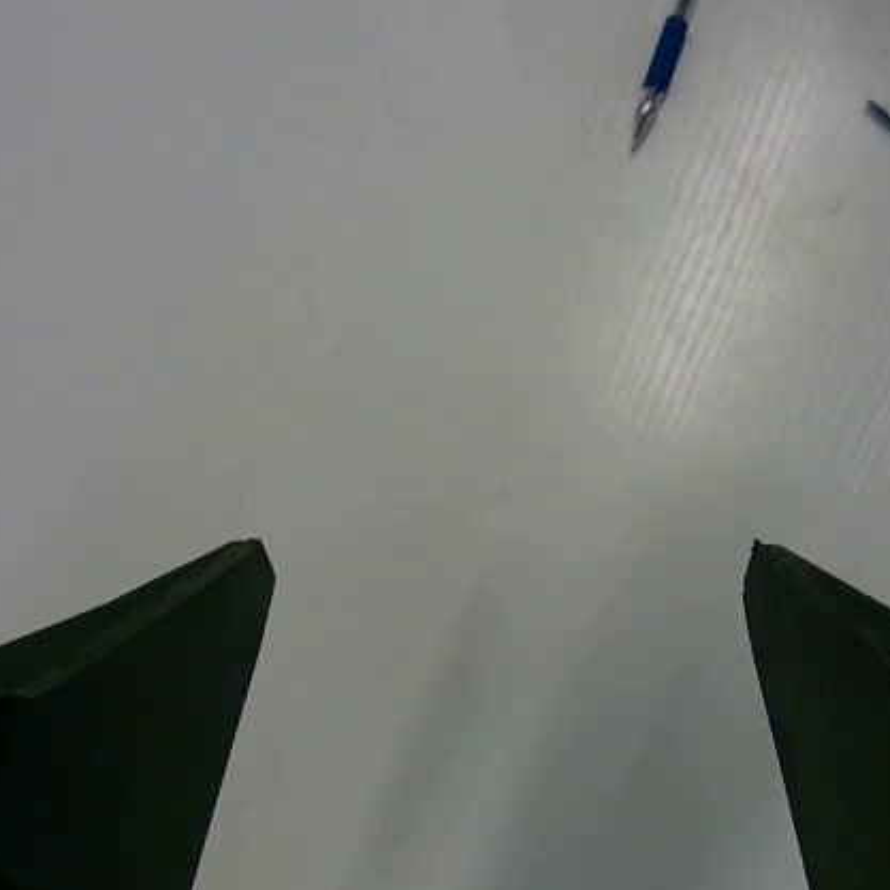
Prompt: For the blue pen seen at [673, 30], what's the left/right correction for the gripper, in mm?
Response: right 63 mm

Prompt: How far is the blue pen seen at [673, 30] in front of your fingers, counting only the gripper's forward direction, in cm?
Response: 26.4 cm

